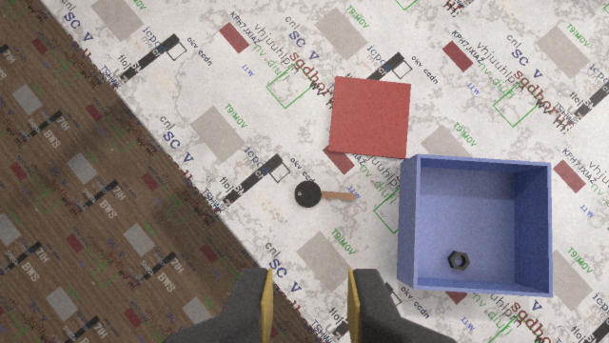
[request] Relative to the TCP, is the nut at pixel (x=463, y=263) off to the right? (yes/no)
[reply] yes
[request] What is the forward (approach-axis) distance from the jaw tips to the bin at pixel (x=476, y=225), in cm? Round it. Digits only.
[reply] 23
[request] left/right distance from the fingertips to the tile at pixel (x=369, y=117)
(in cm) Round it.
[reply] right by 6
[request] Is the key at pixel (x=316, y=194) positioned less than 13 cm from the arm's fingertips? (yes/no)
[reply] no
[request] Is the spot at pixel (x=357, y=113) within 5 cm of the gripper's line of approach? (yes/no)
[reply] no
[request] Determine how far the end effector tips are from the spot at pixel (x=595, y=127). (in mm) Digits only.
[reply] 390
